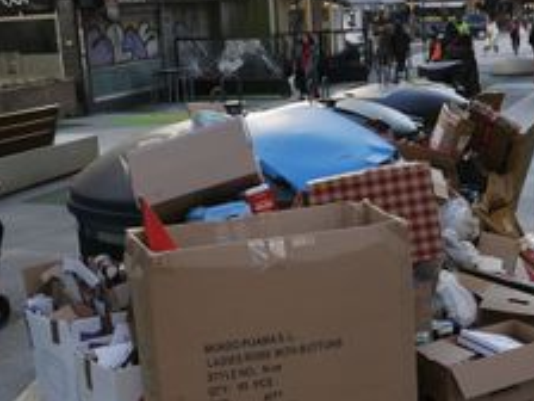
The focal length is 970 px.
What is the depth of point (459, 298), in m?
4.863
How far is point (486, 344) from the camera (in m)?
4.344
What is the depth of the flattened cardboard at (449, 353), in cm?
416.8
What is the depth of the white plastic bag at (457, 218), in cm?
589.5
